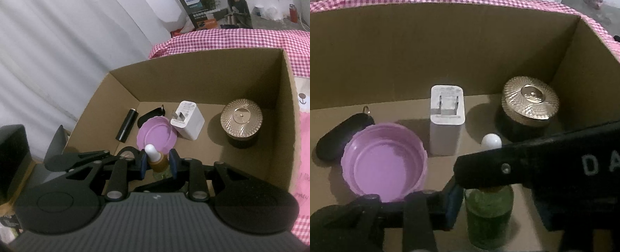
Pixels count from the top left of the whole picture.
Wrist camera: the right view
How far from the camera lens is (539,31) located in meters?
0.25

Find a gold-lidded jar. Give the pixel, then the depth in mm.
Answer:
(529, 108), 235 mm

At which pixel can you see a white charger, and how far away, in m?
[447, 119], 0.210 m

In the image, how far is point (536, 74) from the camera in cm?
29.2

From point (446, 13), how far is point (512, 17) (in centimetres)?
6.2

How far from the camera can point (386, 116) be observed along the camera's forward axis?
0.872 ft

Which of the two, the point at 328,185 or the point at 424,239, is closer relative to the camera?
the point at 424,239

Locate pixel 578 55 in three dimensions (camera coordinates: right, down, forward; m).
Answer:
(0.118, -0.074, 0.252)

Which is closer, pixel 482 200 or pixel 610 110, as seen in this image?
pixel 482 200

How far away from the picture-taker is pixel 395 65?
248 mm

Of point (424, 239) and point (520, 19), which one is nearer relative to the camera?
point (424, 239)

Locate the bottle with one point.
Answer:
[489,217]

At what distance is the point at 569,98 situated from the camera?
0.27m

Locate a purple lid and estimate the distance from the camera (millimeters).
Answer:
[384,162], 218 millimeters

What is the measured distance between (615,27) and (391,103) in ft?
5.81

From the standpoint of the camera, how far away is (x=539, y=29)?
0.802 ft

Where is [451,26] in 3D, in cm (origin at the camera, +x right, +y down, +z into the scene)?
(-1.4, -8.9, 22.8)

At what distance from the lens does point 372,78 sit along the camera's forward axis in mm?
253

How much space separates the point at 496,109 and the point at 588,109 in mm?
99

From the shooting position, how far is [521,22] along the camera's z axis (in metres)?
0.24

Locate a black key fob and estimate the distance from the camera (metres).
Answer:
(343, 136), 0.226 metres

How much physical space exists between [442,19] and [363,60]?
8.5 cm
